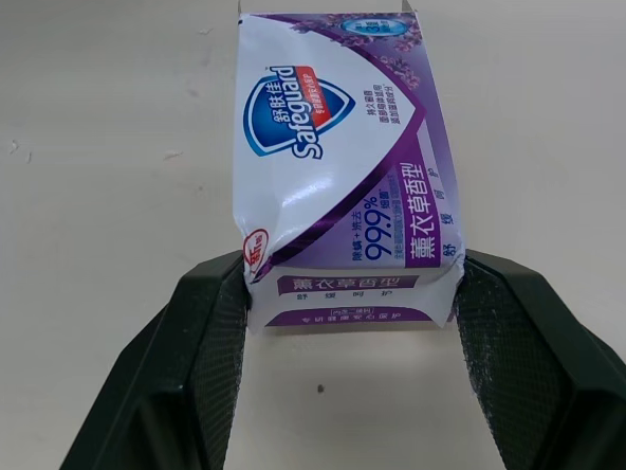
<question>How far from the camera would you say pixel (281, 329) is? No need to be exact.</question>
<answer>107 mm from the camera.</answer>
<question>How far from the camera would you say pixel (237, 301) is? No need to be exact.</question>
<answer>86 mm from the camera.</answer>
<question>How far from the camera would you say pixel (430, 129) is? No need to be exact.</question>
<answer>104 mm from the camera.</answer>
<question>How far from the camera would you say pixel (391, 131) is? No need to be exact.</question>
<answer>101 mm from the camera.</answer>
